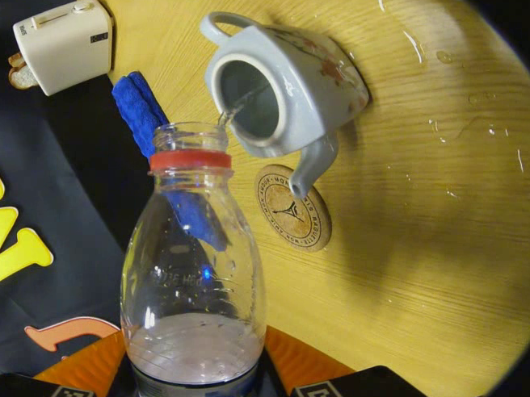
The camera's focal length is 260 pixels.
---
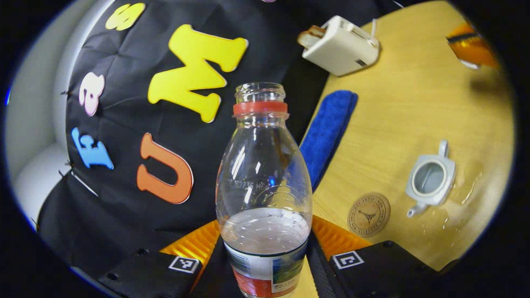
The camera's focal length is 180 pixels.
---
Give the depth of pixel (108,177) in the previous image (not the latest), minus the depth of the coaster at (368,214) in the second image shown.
240 mm.
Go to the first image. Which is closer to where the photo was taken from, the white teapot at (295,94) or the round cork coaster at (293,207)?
The white teapot.
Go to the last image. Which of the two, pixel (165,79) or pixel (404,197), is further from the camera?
Pixel (165,79).
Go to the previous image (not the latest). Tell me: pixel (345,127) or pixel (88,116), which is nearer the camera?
Pixel (345,127).
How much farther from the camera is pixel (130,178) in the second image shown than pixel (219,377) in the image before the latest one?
510 mm.
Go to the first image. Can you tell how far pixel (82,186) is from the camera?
432 mm.
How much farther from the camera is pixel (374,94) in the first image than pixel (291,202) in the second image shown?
30 mm.
